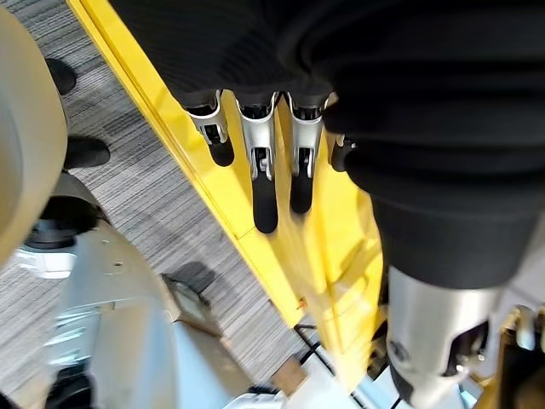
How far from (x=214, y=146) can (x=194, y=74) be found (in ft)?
0.26

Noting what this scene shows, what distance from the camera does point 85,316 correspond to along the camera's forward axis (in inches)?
9.59

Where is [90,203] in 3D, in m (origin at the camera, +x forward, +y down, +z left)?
(0.343, -0.021, 0.240)

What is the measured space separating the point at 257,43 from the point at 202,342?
35.70 inches

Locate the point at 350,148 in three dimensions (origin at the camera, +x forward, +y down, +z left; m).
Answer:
(0.144, -0.038, -0.039)

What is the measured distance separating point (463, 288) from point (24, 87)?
29.2 centimetres

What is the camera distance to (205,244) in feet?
3.26

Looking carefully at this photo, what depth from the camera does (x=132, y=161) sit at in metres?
0.72

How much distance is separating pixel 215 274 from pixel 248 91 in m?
1.07

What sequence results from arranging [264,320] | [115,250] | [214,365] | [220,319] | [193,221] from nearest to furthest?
[115,250]
[214,365]
[193,221]
[220,319]
[264,320]

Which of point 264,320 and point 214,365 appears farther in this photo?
point 264,320

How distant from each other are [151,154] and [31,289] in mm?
488

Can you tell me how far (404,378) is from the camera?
0.330 ft

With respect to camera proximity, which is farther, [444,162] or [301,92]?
[301,92]

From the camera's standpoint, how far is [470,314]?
0.07 m

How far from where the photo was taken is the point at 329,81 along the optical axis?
0.203 feet

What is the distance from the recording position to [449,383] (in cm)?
9.0

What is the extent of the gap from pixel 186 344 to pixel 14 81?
73.7 cm

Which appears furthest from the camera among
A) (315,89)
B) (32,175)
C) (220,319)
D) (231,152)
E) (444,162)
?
(220,319)

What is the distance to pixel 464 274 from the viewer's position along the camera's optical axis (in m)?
0.06

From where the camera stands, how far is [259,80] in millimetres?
74

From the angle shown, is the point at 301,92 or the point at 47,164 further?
the point at 47,164

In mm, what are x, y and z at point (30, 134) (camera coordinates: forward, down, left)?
(201, -65, 187)
